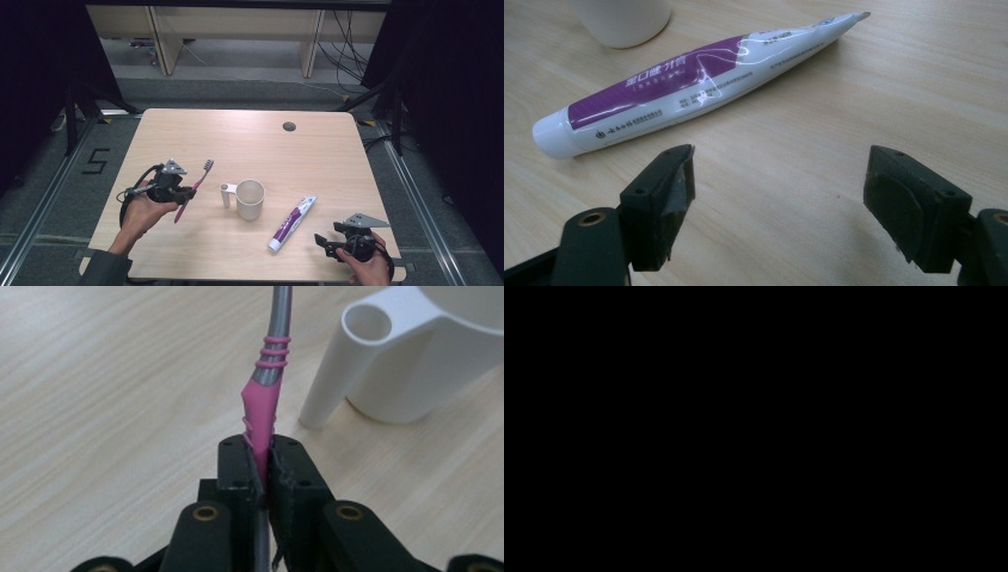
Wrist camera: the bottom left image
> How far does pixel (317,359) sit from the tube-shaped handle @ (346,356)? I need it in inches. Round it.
4 in
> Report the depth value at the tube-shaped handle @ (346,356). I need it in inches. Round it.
6 in
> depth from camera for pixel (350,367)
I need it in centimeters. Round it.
15 cm
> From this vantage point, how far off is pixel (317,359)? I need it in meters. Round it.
0.25 m
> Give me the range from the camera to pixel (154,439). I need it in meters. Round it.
0.21 m
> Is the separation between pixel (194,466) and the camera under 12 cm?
No
